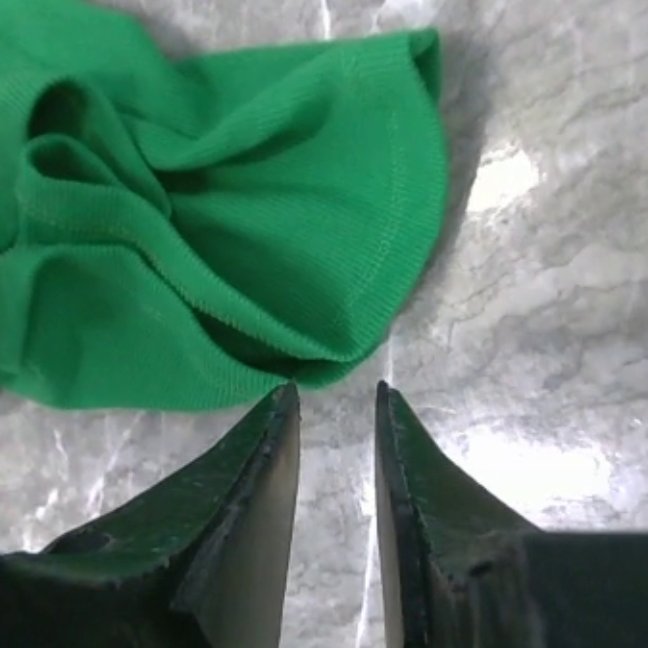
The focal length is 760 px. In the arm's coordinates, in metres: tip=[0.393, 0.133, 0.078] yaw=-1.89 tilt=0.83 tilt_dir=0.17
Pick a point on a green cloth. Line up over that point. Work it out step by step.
Green cloth: at (58, 214)
Where the gripper would land: (451, 345)
Gap right in the picture ≈ -0.098 m
Gap up in the picture ≈ 0.035 m
Picture right, in the arm's axes = (cos(yaw), sin(yaw)) = (cos(-1.89), sin(-1.89)) = (-0.314, -0.949)
Picture up, in the arm's axes = (-sin(yaw), cos(yaw)) = (0.949, -0.314)
Move = gap right × picture right + gap up × picture up = -0.098 × (-0.314, -0.949) + 0.035 × (0.949, -0.314) = (0.064, 0.082) m
Target = tip + move = (0.393, 0.133) + (0.064, 0.082) = (0.457, 0.215) m
Distance to move = √(0.064² + 0.082²) = 0.104 m
Lined up before the move (within 0.02 m)? 0.104 ≥ 0.02, so no
